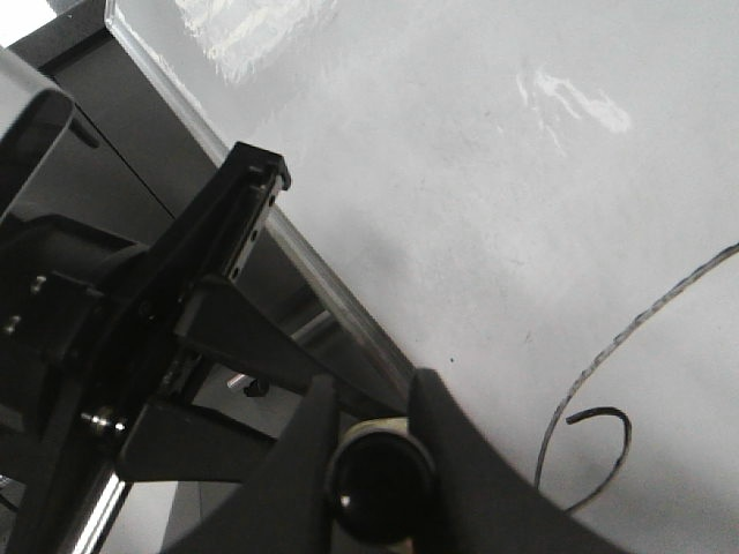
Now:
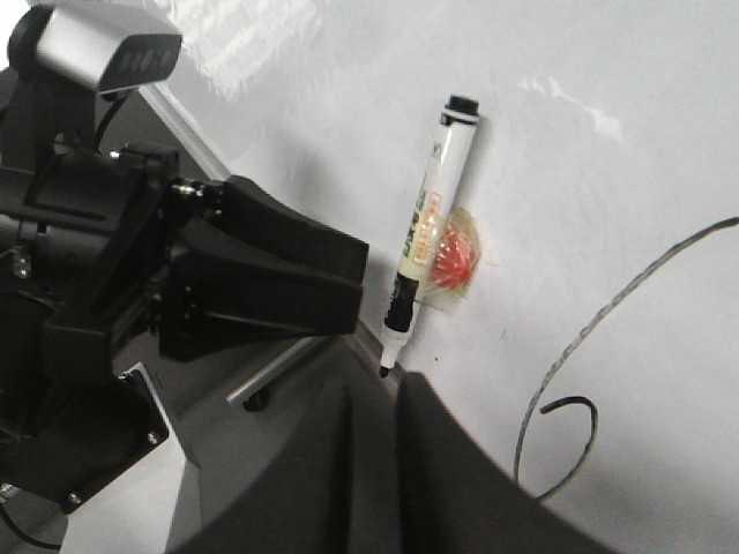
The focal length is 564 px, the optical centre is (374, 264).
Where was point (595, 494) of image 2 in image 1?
[625, 511]
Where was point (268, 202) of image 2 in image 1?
moved
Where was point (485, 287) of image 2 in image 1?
[508, 286]
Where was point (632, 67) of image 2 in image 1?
[683, 52]
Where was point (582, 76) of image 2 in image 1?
[626, 61]
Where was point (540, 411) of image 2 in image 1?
[567, 421]
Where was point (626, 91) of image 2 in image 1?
[675, 78]
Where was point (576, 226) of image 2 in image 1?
[614, 224]
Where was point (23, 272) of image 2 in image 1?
moved
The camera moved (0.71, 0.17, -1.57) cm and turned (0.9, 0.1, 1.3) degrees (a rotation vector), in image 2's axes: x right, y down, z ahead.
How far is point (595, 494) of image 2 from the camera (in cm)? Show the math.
In image 1: (625, 511)
Lens distortion: small
With the camera's turn undone = (625, 511) rotated by (-0.9, -0.1, -1.3) degrees = (631, 516)
Shift in x = 631 - 595 = 36 px
Pixels from centre = 631 - 374 = 257 px
Depth = (focal length * move right - pixels from centre * move ahead) / shift = (564 * 0.71 - 257 * (-1.57)) / 36 = (400.44 - (-403.49)) / 36 = 803.93 / 36 = 22.3 cm
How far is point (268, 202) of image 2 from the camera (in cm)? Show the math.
In image 1: it moved, so can't triangulate
Depth: about 22.5 cm
